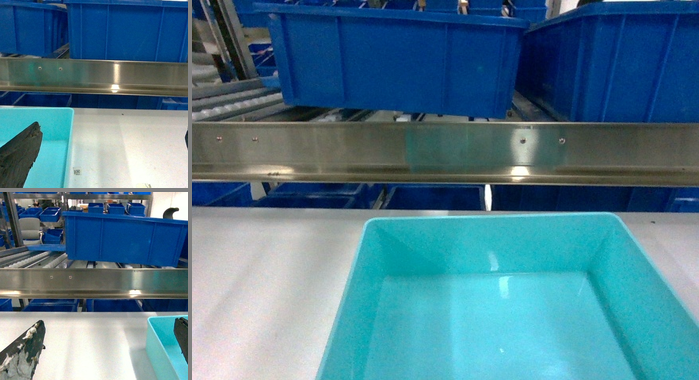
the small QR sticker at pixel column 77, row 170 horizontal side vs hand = left
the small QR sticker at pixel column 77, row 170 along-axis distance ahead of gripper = 16cm
